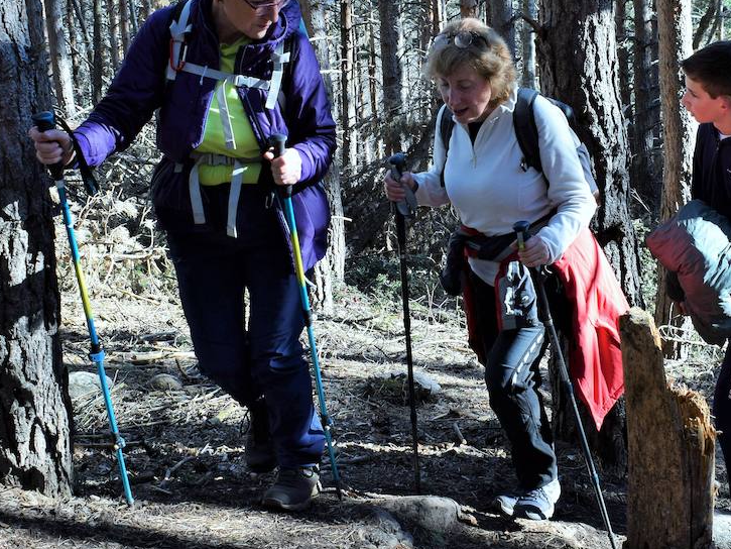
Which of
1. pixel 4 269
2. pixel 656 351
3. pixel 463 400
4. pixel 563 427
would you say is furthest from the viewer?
pixel 463 400

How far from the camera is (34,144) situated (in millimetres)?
3767

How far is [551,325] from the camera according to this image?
4.35 metres

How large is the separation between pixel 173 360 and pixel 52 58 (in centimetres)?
802

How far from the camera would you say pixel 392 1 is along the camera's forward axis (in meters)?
18.1

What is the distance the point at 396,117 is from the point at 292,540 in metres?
9.83

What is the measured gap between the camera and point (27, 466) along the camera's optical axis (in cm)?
405

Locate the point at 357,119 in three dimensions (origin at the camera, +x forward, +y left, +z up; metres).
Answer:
(23.58, 0.18, 3.55)

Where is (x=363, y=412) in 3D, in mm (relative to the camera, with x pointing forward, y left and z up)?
(6244, 8, -818)

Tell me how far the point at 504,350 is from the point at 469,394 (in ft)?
8.76

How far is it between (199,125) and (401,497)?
179 cm

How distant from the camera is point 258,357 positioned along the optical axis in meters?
4.16

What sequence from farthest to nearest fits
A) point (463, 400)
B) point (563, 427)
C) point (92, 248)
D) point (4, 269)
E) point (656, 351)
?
point (92, 248)
point (463, 400)
point (563, 427)
point (4, 269)
point (656, 351)

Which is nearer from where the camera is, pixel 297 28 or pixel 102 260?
pixel 297 28

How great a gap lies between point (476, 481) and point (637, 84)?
40.6 feet

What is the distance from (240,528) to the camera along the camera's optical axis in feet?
13.5

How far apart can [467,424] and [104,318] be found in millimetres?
3765

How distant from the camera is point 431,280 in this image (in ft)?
38.2

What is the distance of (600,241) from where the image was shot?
5.12m

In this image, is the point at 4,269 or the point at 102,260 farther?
the point at 102,260

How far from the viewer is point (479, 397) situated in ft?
22.4

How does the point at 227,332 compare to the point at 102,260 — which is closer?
the point at 227,332

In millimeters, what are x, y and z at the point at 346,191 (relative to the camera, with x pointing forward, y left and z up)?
(13335, 243, 1076)
